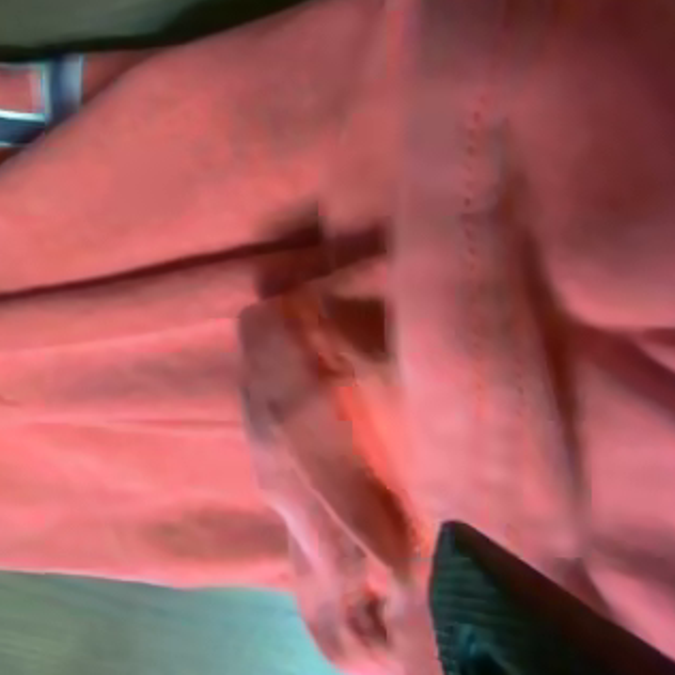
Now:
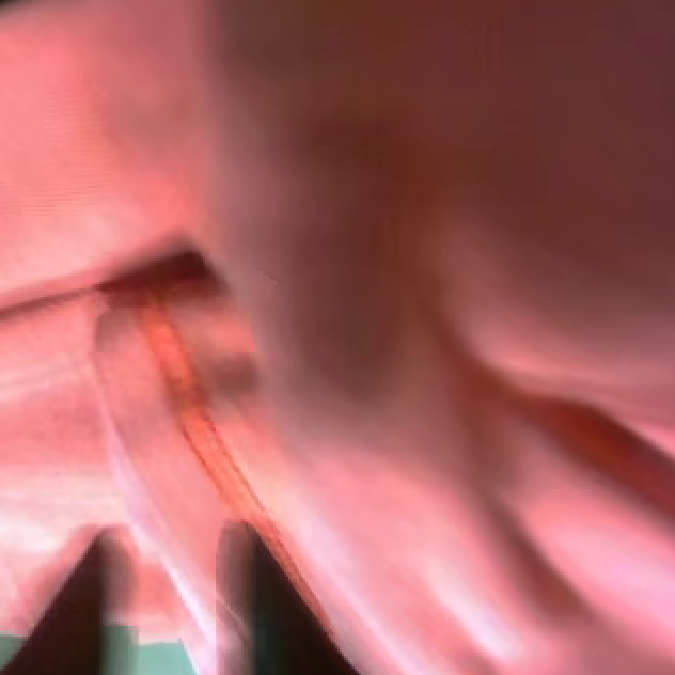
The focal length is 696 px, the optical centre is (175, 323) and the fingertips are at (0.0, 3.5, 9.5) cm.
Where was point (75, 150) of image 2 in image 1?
[247, 140]
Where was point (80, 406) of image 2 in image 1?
[217, 351]
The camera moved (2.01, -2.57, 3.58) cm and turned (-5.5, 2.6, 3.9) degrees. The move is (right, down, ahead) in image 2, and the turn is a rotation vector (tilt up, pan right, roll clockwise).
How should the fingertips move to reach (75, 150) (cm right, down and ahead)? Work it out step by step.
Match in image 1: (247, 140)
Lens distortion: small
Corrected for the turn = (247, 140) rotated by (5.5, -2.6, -3.9) degrees = (202, 64)
Disparity in x = 202 - 75 = 127 px
Pixels from centre = 202 - 175 = 27 px
Depth = (focal length · move right - pixels from centre · move ahead) / disparity = (696 · 2.01 - 27 · 3.58) / 127 = (1398.96 - 96.66) / 127 = 1302.3 / 127 = 10.3 cm
Right of the camera = (x - centre x) · depth / focal length = (75 - 175) · 10.3 / 696 = -1.5 cm
Down from the camera = (y - centre y) · depth / focal length = (150 - 323) · 10.3 / 696 = -2.6 cm
From the fingertips = (right, down, depth) - fingertips = (-1.5, -2.6, 10.3) - (0.0, 3.5, 9.5) = (-1.5, -6.1, 0.8) cm
Would closing now pinch that exact spot? no
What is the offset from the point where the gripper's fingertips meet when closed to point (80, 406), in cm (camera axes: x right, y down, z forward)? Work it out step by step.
Match in image 1: (217, 351)
Lens distortion: small
Corrected for the turn = (217, 351) rotated by (5.5, -2.6, -3.9) degrees = (185, 282)
Disparity in y = 282 - 406 = -124 px
Pixels from centre = 282 - 323 = -41 px
Depth = (focal length · move down - pixels from centre · move ahead) / disparity = (696 · (-2.57) - (-41) · 3.58) / (-124) = (-1788.72 - (-146.78)) / (-124) = -1641.94 / (-124) = 13.2 cm
Right of the camera = (x - centre x) · depth / focal length = (80 - 175) · 13.2 / 696 = -1.8 cm
Down from the camera = (y - centre y) · depth / focal length = (406 - 323) · 13.2 / 696 = 1.6 cm
From the fingertips = (right, down, depth) - fingertips = (-1.8, 1.6, 13.2) - (0.0, 3.5, 9.5) = (-1.8, -1.9, 3.7) cm
Would closing now pinch that exact spot? no
